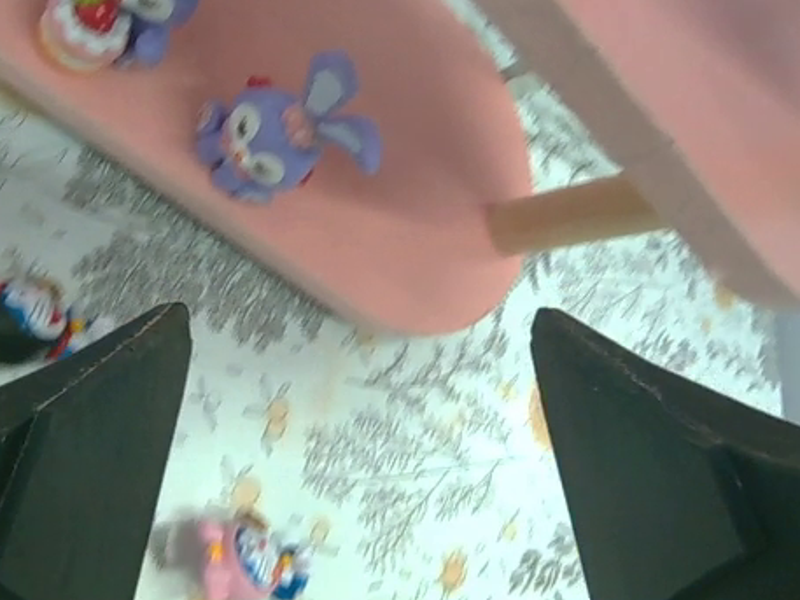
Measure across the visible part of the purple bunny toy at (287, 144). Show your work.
Actual size ≈ 3.8 cm
Opposite edges: (263, 79), (302, 182)
Size in pixels = √((302 − 263)² + (182 − 79)²) = 110 px
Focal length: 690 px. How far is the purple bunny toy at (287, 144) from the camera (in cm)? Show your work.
Depth = focal length × actual size / size in pixels = 690 × 3.8 / 110 = 23.8 cm
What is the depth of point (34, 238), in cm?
24.4
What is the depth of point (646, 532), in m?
0.091
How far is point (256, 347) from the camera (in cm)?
29.6
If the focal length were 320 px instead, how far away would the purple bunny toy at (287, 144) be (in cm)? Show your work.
Depth = focal length × actual size / size in pixels = 320 × 3.8 / 110 = 11.1 cm
